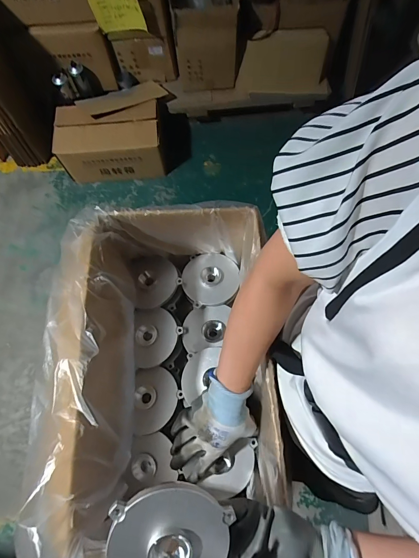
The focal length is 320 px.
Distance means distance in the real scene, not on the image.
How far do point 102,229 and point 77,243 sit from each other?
2.01 inches

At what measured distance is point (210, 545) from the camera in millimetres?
304

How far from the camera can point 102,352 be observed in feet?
1.367

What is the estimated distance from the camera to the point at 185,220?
0.511 metres

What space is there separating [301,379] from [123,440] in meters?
0.248

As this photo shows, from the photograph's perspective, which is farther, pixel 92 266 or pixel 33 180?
pixel 33 180

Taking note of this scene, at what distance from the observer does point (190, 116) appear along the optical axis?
1534mm

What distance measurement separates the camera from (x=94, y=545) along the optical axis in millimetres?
354

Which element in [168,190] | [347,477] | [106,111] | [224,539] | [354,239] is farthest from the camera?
[168,190]

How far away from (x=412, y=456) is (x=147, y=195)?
1.440 metres

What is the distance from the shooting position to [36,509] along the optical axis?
1.114 feet

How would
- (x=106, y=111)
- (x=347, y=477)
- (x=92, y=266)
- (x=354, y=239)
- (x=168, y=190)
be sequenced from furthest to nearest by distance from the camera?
(x=168, y=190)
(x=106, y=111)
(x=92, y=266)
(x=347, y=477)
(x=354, y=239)

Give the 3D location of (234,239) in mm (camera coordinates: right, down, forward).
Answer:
(44, -70, 558)

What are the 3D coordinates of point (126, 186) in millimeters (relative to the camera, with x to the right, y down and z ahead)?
(-400, -446, 1534)

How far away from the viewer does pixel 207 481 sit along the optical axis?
19.13 inches

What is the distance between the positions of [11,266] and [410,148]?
1.581 metres

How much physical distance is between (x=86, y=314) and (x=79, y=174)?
1.278 m

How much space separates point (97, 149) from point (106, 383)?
123.8 centimetres

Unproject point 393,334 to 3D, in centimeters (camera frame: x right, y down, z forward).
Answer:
(11.5, 3.5, 19.9)

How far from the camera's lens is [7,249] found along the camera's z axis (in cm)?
143.0

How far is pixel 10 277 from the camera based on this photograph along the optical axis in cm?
139.1

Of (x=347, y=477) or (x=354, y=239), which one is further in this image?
(x=347, y=477)
